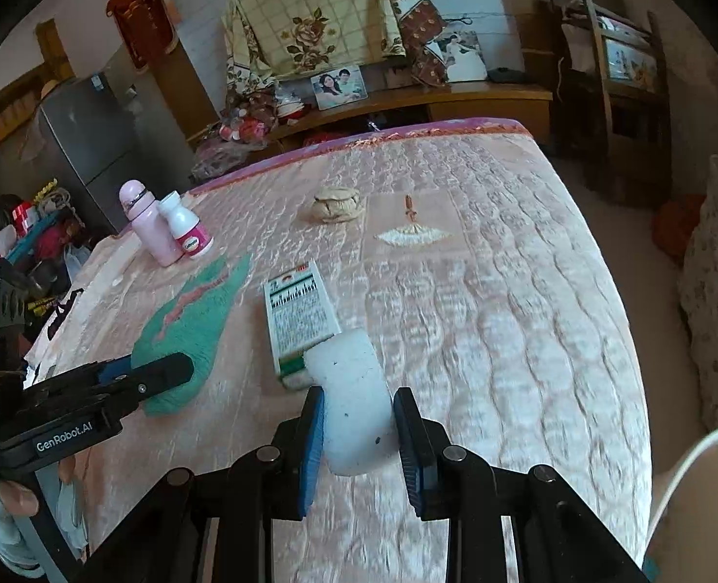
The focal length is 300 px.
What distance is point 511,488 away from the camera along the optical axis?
0.197 ft

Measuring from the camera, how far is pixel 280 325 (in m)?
0.211

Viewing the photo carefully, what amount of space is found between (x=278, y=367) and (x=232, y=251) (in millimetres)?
258

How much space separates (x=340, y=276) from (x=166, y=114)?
7.084 ft

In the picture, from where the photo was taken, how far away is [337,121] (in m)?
1.273

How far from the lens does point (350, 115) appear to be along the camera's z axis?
3.886ft

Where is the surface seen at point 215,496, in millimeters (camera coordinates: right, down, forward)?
(-38, 53, 59)

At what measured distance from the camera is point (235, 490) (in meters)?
0.057

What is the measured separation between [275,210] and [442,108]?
1.011m

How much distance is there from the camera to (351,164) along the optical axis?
0.474 metres

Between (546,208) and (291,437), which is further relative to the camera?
(546,208)

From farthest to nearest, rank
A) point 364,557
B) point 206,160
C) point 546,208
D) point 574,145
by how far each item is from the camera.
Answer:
point 206,160, point 574,145, point 546,208, point 364,557

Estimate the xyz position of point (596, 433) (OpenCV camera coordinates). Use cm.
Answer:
(13.8, 7.7, 11.7)

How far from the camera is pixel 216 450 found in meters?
0.181

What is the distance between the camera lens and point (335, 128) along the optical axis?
1.298 meters

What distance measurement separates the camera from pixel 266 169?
2.058 feet

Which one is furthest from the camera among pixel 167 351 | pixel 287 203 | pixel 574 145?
pixel 574 145

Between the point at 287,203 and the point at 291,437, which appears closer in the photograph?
the point at 291,437

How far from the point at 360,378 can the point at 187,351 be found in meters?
0.123

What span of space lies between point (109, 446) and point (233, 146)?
4.790 feet

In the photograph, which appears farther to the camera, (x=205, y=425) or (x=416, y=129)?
(x=416, y=129)

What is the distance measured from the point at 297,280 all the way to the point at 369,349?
140 millimetres

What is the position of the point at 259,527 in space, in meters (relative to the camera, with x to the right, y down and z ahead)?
(-0.021, 0.050, 0.046)
